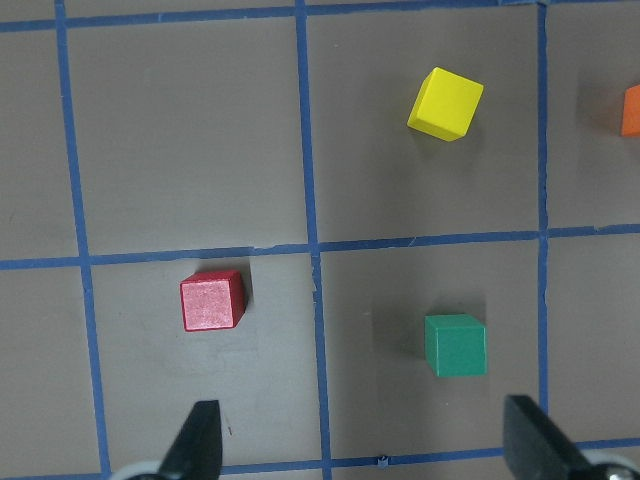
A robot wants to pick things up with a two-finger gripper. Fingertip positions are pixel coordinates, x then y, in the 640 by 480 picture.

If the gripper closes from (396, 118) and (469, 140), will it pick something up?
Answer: Yes

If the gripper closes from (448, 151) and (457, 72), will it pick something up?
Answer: Yes

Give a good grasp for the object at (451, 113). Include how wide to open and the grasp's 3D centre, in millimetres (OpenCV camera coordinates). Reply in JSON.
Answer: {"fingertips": [[407, 94], [473, 121]], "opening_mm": 71, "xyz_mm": [116, -131, 454]}

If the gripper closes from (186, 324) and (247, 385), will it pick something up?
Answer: No

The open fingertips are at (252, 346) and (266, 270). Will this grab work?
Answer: No

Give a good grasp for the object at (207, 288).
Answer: [[211, 263], [216, 333]]

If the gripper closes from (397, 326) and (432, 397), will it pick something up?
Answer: No

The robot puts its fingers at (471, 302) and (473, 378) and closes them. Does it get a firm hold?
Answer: Yes

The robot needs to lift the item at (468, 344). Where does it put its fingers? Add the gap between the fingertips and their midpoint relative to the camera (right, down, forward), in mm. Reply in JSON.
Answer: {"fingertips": [[446, 302], [457, 381]], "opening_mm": 85, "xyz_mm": [133, 103, 474]}

